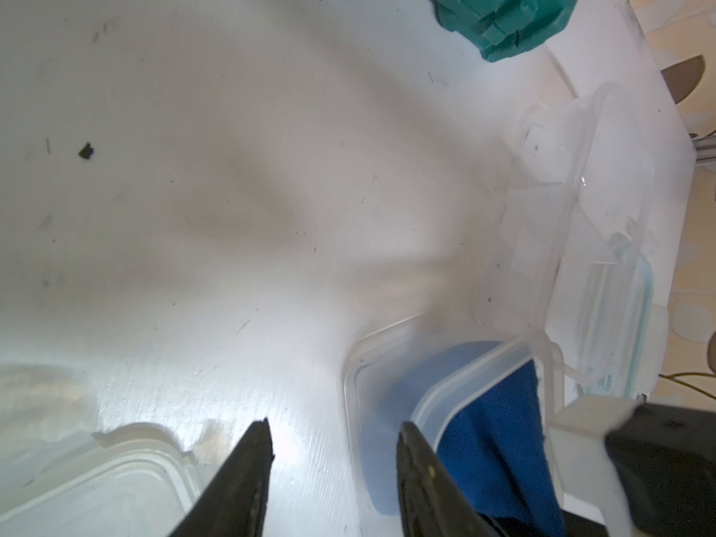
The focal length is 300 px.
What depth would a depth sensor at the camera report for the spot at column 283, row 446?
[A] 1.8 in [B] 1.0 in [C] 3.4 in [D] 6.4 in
[D] 6.4 in
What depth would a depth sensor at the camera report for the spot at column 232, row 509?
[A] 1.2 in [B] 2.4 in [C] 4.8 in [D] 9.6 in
[B] 2.4 in
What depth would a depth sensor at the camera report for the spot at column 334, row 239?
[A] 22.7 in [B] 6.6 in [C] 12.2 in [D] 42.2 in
[B] 6.6 in
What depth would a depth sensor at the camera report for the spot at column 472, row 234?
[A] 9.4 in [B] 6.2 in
[A] 9.4 in
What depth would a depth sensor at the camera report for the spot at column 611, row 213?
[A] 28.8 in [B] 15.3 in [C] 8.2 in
[B] 15.3 in
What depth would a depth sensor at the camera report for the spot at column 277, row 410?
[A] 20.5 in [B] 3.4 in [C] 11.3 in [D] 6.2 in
[D] 6.2 in
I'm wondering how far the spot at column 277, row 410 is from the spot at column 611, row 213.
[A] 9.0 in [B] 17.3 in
[B] 17.3 in
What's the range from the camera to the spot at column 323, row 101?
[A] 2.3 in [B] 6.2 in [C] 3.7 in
[B] 6.2 in
